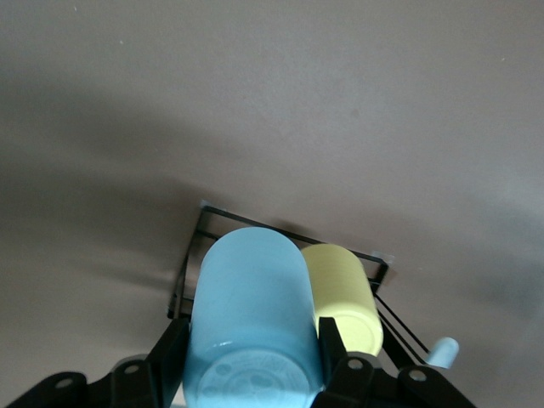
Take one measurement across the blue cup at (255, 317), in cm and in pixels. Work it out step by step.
Real span: about 5.5 cm
Edges: (192, 317), (313, 317)
Apparent span = 313 - 192 = 121 px
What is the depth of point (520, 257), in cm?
45.1
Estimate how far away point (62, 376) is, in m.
0.104
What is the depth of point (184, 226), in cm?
34.2
